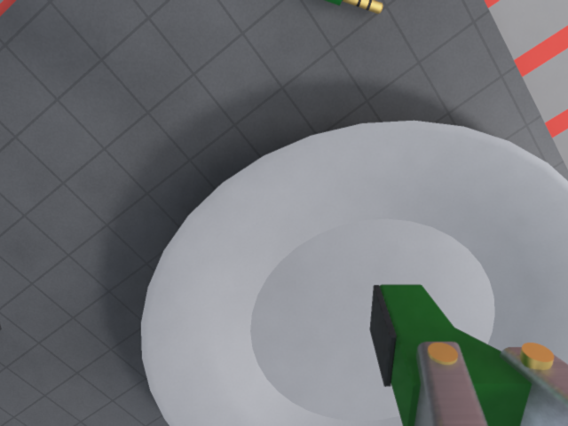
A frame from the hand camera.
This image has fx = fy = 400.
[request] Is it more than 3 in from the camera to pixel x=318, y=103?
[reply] yes
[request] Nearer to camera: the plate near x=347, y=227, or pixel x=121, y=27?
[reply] pixel x=121, y=27
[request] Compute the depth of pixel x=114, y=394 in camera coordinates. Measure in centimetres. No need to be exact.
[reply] 21 cm
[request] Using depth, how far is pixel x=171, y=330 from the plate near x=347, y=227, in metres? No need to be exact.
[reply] 0.08 m
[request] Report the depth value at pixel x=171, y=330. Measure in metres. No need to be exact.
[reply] 0.17 m
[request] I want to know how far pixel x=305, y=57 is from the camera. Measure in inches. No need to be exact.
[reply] 6 in
